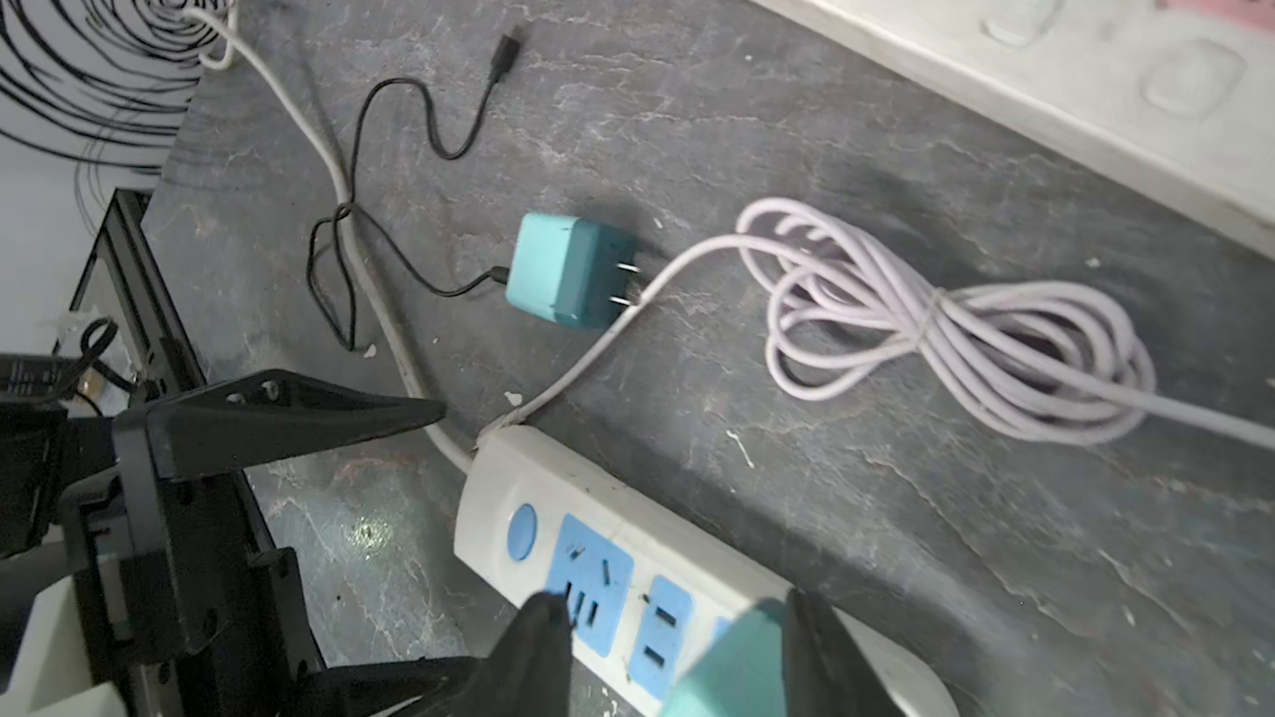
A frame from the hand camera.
**With fingers that open to 3.6cm, is the teal plastic plug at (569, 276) too wide for the gripper to close around it?
a. No
b. Yes**
b.

**Given the location of the small power strip at (558, 529), what camera-frame translation (left/right, up/down, forward/back) would bring the teal plastic plug at (569, 276) to it?
a. 0.1cm to the left, 8.8cm down and 1.6cm back
b. 0.1cm to the left, 8.8cm up and 1.6cm back**
a.

